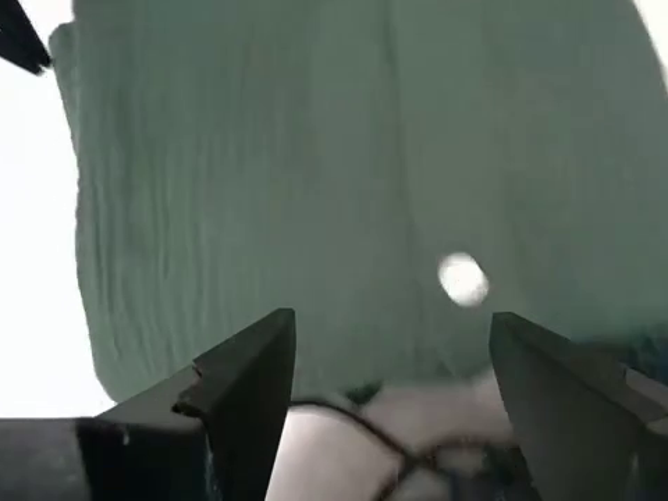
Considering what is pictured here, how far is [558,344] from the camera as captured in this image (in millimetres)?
82

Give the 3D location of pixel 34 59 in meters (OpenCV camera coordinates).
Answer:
(-0.123, -0.079, 0.189)

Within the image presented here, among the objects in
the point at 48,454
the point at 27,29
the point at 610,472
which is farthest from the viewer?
the point at 27,29

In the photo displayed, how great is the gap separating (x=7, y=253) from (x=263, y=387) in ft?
0.757

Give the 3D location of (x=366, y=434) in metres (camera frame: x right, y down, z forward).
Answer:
(0.015, 0.086, 0.208)

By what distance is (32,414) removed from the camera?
0.787ft

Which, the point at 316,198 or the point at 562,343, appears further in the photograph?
the point at 316,198

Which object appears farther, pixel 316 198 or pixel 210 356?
pixel 316 198

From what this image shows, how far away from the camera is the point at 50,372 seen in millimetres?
239

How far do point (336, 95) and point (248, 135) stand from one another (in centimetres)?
4.2

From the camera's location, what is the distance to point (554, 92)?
18.7 cm

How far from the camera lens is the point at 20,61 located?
0.185 metres

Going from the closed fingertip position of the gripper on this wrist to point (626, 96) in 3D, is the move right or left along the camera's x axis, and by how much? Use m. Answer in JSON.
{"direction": "right", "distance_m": 0.108}

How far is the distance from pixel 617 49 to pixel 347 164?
0.124 m

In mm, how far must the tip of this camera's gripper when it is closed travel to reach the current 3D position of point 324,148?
109

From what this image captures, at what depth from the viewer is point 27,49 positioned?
0.606 ft

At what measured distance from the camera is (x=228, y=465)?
65mm

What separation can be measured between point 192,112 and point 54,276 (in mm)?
119

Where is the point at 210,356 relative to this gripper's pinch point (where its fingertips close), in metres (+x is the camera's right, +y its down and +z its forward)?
(-0.036, -0.001, -0.030)

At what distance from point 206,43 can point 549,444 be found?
0.196 metres

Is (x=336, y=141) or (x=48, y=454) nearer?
(x=48, y=454)

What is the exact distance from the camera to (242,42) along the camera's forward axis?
0.644ft

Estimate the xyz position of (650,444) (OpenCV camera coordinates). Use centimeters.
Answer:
(4.0, 2.5, 5.5)

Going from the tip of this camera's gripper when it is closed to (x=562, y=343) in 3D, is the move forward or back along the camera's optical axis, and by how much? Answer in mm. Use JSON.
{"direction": "back", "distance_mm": 25}

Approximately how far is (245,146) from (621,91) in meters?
0.160

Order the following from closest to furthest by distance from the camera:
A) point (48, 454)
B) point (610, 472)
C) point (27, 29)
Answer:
point (48, 454) → point (610, 472) → point (27, 29)

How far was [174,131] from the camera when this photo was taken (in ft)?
0.655
